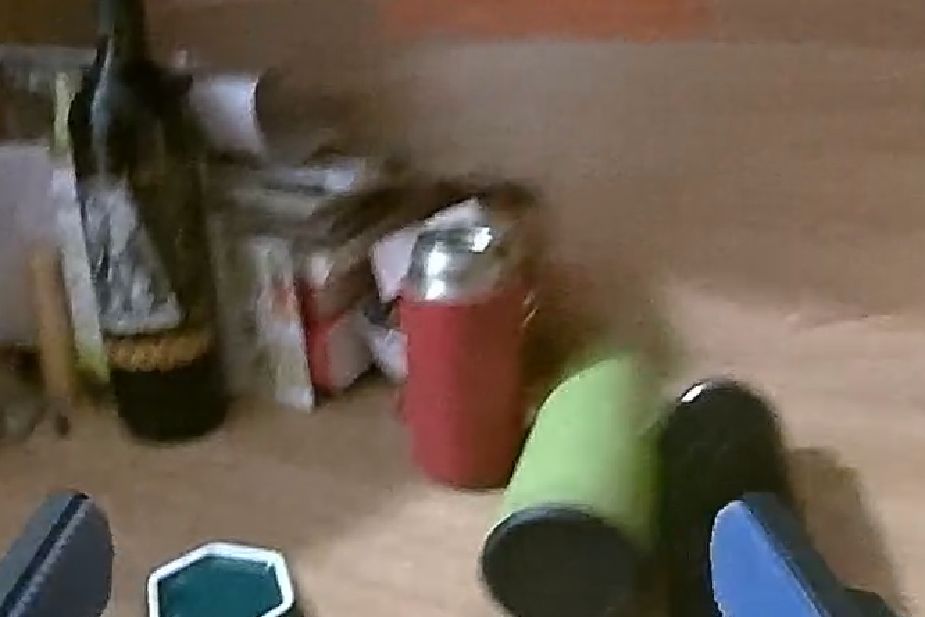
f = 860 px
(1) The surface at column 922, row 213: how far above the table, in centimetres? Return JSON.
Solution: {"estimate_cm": 12.2}
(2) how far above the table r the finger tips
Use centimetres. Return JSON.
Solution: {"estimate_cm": 17.0}
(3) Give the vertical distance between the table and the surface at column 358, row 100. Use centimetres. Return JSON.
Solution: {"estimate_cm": 17.2}
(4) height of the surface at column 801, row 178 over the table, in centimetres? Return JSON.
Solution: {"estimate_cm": 13.5}
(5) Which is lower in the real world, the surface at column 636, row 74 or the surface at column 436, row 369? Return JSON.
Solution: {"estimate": "surface at column 436, row 369"}
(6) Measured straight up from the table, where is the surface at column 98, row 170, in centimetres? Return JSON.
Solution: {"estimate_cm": 16.6}
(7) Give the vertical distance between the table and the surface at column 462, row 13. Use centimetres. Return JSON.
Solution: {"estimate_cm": 22.9}
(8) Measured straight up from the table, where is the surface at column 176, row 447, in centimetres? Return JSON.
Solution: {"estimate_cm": 0.0}
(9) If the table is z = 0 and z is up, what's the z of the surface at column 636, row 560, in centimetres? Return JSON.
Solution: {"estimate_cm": 4.4}
